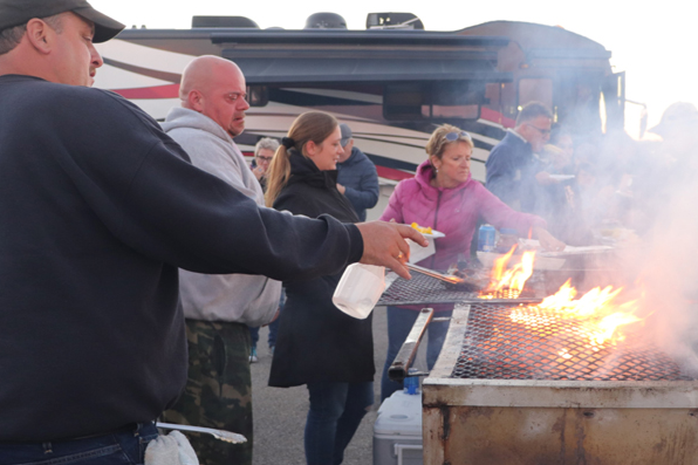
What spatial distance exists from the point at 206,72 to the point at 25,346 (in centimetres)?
188

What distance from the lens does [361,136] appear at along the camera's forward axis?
29.3 feet

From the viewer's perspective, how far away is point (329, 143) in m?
3.73

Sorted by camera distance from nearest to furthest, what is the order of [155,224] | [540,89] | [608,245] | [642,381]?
1. [155,224]
2. [642,381]
3. [608,245]
4. [540,89]

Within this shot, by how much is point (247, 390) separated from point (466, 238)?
6.51ft

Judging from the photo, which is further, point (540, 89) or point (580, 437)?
point (540, 89)

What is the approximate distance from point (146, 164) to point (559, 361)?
1508 millimetres

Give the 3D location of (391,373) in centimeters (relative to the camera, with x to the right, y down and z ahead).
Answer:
(14, 46, 236)

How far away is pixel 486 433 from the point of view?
2157 mm

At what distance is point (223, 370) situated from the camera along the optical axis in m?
3.20

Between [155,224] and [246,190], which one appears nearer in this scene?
[155,224]

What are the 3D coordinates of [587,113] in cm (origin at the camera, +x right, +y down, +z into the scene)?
(287, -144, 837)

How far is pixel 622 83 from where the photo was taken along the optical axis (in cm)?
846

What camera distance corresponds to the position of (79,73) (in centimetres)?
190

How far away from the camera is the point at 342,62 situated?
8.45m

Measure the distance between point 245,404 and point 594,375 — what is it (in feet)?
5.32

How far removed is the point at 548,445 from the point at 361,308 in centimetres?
74

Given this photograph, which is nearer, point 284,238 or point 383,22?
point 284,238

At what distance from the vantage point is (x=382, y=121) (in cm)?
884

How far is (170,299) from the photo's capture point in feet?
5.98

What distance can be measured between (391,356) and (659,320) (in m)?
2.62

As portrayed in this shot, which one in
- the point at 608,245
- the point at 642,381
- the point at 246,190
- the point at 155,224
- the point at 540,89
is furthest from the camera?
the point at 540,89

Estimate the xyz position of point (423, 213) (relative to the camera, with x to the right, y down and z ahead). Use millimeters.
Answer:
(487, -123, 4637)
